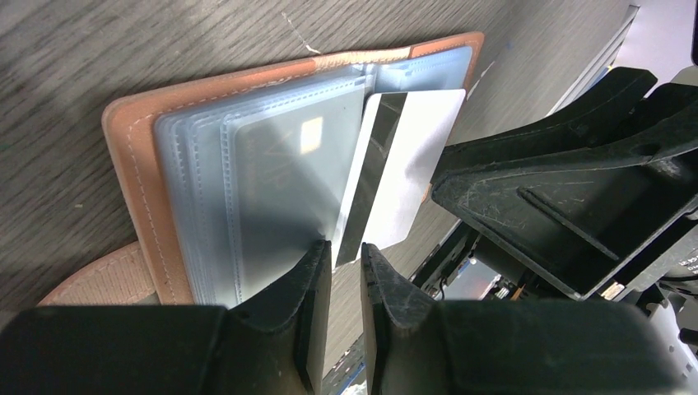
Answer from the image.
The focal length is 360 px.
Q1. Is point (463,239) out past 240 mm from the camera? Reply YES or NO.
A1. YES

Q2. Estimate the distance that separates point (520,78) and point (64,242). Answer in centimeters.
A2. 26.7 cm

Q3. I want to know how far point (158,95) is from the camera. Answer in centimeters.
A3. 7.8 cm.

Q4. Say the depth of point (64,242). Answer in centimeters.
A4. The camera is 8.3 cm from point (64,242).

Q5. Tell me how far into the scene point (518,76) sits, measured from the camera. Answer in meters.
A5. Looks like 0.241 m.

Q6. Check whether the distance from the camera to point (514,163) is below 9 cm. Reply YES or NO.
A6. NO

